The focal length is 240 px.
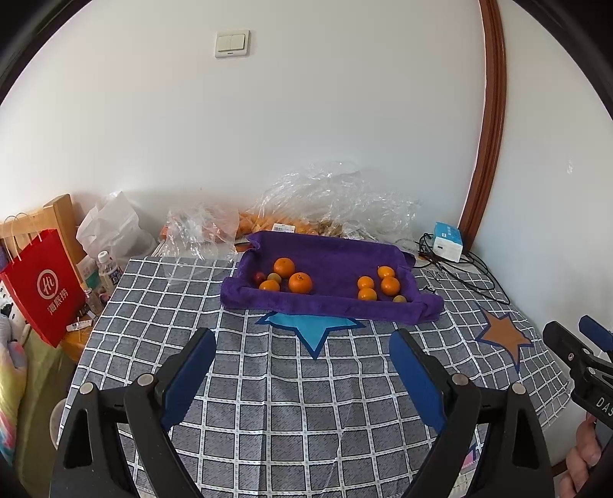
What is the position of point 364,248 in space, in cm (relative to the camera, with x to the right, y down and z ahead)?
(14.5, -4.1, 54.1)

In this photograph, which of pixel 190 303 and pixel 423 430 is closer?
pixel 423 430

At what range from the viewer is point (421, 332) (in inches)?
14.43

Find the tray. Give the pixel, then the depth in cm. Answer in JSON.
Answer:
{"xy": [329, 308], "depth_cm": 38.2}

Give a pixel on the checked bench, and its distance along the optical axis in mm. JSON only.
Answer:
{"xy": [269, 383], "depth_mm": 274}

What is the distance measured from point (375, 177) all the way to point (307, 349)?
50.9cm

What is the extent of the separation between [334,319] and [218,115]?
0.563 meters

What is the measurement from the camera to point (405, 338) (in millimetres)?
98

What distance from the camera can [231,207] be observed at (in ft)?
1.887

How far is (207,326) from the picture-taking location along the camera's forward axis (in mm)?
344

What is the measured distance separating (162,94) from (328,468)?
84.2 cm

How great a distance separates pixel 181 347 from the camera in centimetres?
30.5

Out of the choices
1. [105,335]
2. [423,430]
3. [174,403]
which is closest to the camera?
[174,403]

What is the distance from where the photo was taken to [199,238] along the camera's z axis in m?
0.482

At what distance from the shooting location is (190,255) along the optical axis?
0.466 meters

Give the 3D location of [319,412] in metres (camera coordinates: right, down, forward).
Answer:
(0.020, 0.180, 0.251)

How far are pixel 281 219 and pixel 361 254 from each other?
219mm

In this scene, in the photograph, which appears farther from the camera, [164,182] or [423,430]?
[164,182]

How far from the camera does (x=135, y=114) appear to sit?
17.38 inches

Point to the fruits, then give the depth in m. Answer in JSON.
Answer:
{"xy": [300, 283], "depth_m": 0.407}
